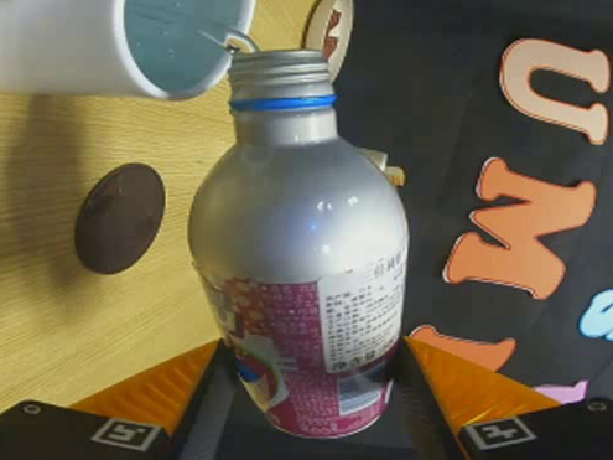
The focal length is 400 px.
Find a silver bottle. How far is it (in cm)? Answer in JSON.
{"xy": [301, 236], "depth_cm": 9.8}
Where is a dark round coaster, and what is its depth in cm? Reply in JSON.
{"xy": [118, 220], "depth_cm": 26.9}
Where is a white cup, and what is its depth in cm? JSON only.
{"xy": [84, 11], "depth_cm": 8.6}
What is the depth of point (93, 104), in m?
0.220
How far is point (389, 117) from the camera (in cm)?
87.9
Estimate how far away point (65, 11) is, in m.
0.086
